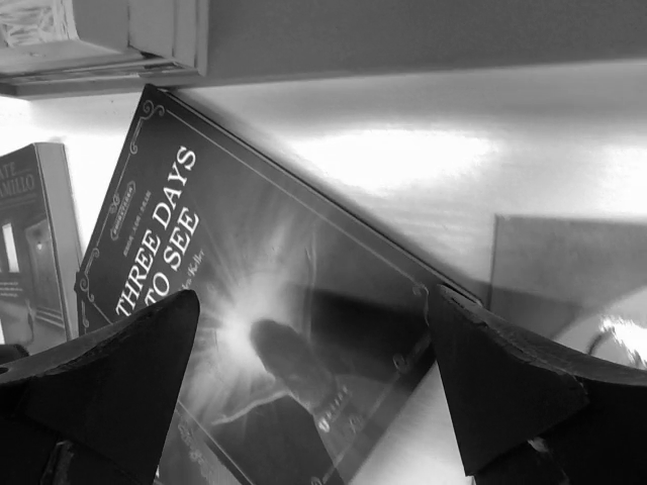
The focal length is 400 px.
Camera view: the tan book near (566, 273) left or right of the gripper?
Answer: right
